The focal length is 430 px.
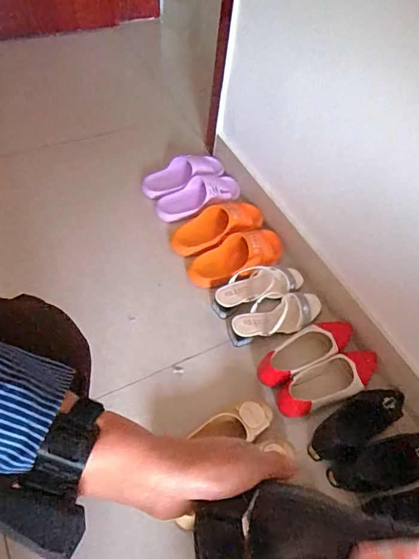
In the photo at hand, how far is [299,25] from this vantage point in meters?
1.001

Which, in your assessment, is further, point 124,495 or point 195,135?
point 195,135

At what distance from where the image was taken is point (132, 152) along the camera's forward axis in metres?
1.351

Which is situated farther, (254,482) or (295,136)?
(295,136)

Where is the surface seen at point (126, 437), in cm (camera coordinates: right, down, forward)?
(-6.1, 11.6, 31.9)

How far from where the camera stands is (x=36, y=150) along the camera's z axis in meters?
1.330

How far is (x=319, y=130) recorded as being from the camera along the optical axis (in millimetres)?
1115

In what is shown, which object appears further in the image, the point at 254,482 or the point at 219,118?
the point at 219,118

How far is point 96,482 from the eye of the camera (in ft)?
1.035

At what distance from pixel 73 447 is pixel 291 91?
103.8 centimetres

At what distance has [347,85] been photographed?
1.036m

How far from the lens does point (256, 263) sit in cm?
100.3

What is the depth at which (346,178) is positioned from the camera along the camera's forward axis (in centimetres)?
112.0

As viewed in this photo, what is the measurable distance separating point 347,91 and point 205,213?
449 mm

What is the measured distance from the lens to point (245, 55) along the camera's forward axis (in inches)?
42.36

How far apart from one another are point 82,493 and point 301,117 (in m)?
1.045

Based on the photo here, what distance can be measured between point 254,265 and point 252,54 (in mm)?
528

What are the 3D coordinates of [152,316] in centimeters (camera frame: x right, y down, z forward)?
(-12.8, 8.4, 97.3)

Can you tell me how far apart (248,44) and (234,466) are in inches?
40.31

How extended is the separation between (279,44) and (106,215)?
60.1 cm

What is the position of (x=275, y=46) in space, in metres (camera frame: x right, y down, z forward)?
(0.159, -0.563, 1.049)

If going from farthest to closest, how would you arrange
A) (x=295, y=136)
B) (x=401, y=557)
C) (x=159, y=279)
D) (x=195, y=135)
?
(x=195, y=135)
(x=295, y=136)
(x=159, y=279)
(x=401, y=557)

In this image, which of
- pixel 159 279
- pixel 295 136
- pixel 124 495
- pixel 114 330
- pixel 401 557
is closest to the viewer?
pixel 401 557
